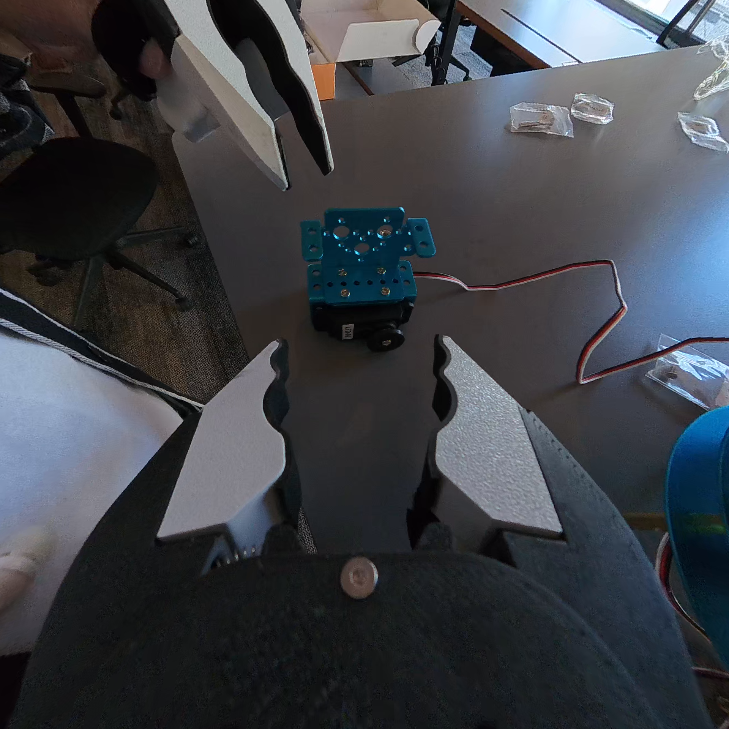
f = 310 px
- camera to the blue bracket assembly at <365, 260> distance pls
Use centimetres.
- The distance from the camera to the blue bracket assembly at <365, 260> is 16.4 cm.
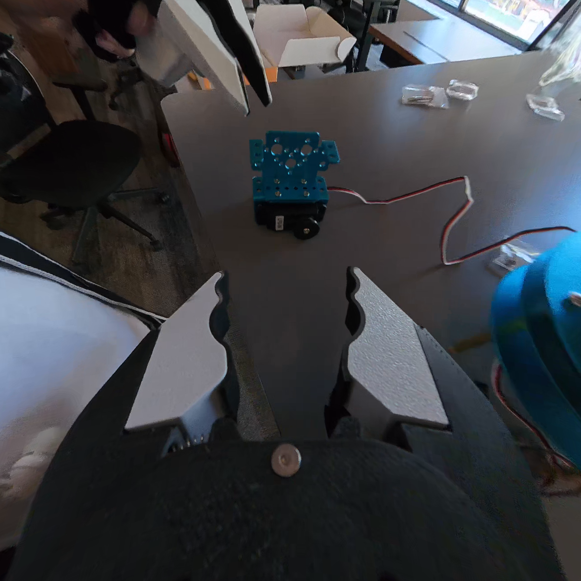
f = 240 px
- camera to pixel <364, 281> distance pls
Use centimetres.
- The distance from the camera to pixel <364, 281> is 11.7 cm.
